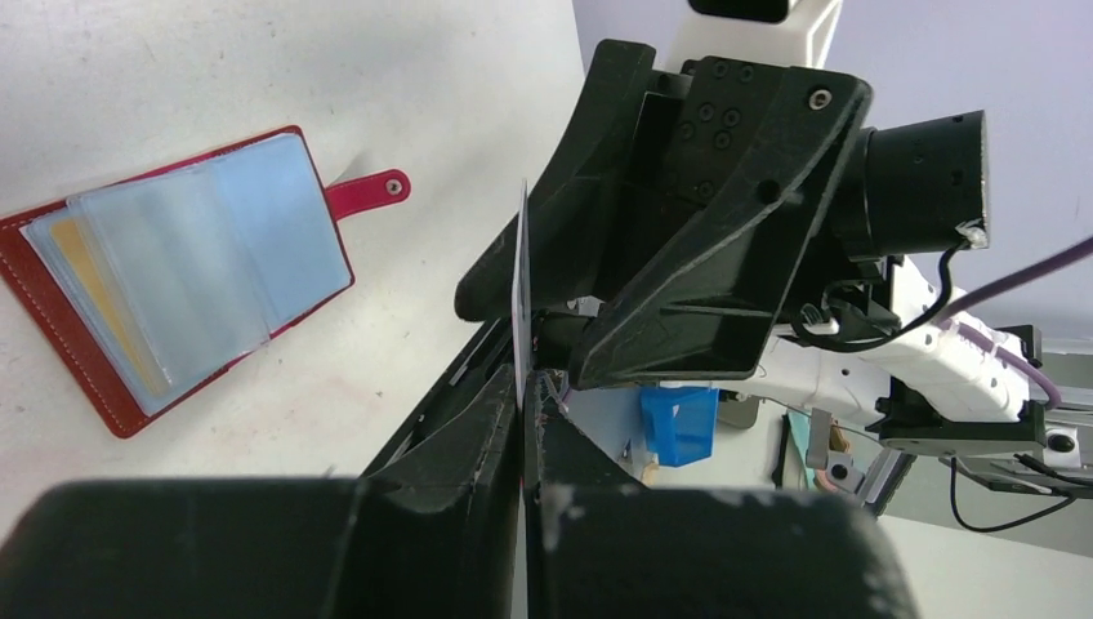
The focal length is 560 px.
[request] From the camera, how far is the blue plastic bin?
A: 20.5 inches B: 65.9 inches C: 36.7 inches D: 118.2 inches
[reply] C
